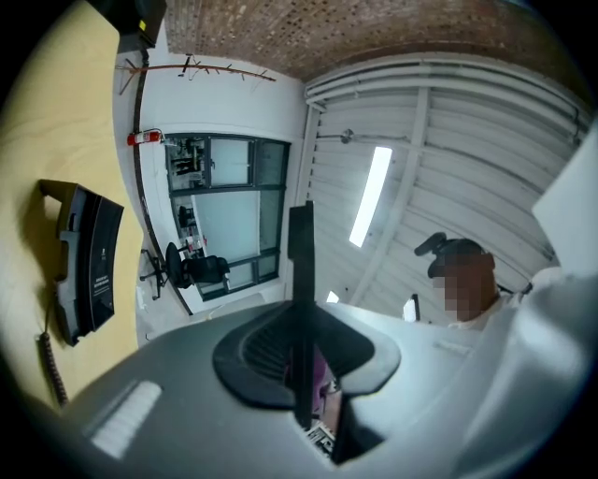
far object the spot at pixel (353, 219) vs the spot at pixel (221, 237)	The spot at pixel (221, 237).
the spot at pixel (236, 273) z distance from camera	316cm.
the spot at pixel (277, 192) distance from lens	290cm.
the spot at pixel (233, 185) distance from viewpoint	231cm.
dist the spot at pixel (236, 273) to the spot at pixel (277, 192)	212cm.
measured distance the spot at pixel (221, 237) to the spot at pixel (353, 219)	243cm.
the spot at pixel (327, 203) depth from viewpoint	244cm.
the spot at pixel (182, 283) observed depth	143cm.
